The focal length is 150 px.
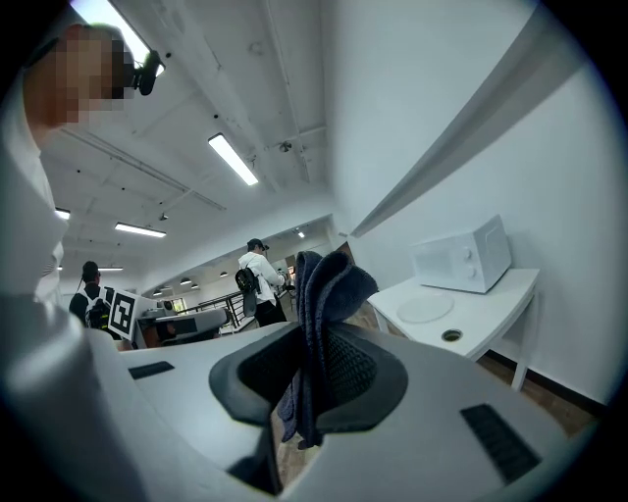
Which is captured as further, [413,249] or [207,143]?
[207,143]

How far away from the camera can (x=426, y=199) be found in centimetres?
97.4

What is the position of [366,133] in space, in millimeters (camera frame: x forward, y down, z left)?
(1116, -1043, -481)

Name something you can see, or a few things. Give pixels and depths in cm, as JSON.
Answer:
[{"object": "plate", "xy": [426, 310], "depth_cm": 51.5}, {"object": "cloth", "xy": [321, 293], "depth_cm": 10.0}]

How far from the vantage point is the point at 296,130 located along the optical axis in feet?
6.097

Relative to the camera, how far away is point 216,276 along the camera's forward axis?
180.26 inches

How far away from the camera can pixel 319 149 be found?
8.246ft

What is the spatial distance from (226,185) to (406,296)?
3.655m

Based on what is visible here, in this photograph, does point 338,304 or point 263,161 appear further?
point 263,161

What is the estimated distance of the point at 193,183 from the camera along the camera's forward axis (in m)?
2.414

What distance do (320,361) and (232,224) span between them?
4113mm

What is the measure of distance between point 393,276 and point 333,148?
2232 millimetres

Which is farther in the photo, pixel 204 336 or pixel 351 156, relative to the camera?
pixel 351 156

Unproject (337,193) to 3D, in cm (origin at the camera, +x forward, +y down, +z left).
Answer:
(298.5, -114.3, -48.9)

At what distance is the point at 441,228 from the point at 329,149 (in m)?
2.202

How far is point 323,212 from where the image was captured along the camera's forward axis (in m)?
3.460

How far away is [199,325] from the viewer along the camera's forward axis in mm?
153

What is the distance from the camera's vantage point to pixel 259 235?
11.403ft
